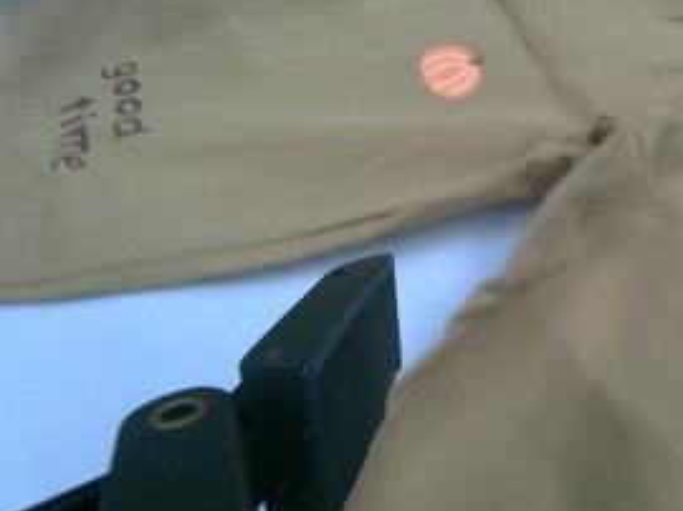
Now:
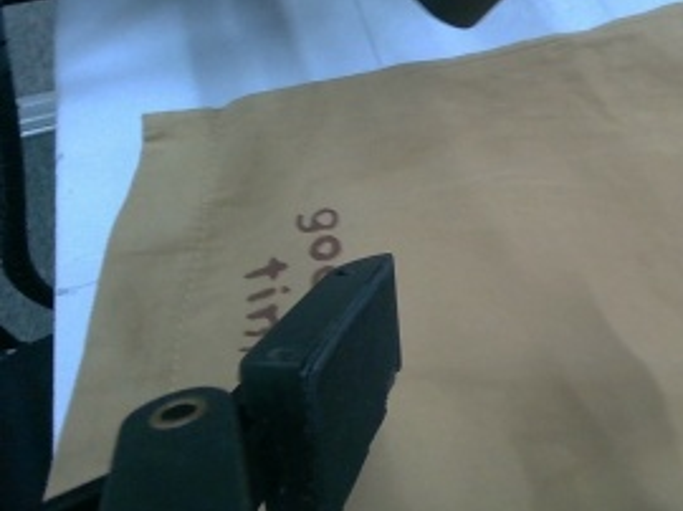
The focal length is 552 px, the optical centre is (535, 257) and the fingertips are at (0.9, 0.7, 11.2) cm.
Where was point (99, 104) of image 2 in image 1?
out of view
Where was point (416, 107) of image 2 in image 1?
out of view
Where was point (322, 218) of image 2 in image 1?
[123, 68]
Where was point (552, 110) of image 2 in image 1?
out of view
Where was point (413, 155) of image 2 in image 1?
[197, 19]
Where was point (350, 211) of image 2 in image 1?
[147, 62]
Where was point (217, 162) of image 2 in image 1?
[23, 30]
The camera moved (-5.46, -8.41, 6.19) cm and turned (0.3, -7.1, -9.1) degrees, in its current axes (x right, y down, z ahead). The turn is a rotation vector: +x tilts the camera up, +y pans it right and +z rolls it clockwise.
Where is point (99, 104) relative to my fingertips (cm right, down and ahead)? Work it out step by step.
Same point in image 1: out of view, so can't triangulate
Depth by eye ≈ 18.5 cm
Right of the camera ≈ -14.8 cm
Down from the camera ≈ -5.2 cm
Offset = (right, down, depth) − fingertips = (-14.8, -5.2, 18.5) − (0.9, 0.7, 11.2) = (-15.7, -5.9, 7.3) cm
Between the fingers? no
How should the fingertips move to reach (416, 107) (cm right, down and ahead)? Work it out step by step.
Same point in image 1: out of view, so can't triangulate
Depth by eye ≈ 19.1 cm
Right of the camera = (x − centre x) × depth / focal length = (416 − 535) × 19.1 / 552 = -4.1 cm
Down from the camera = (y − centre y) × depth / focal length = (107 − 257) × 19.1 / 552 = -5.2 cm
Offset = (right, down, depth) − fingertips = (-4.1, -5.2, 19.1) − (0.9, 0.7, 11.2) = (-5.0, -5.9, 7.9) cm
Between the fingers? no
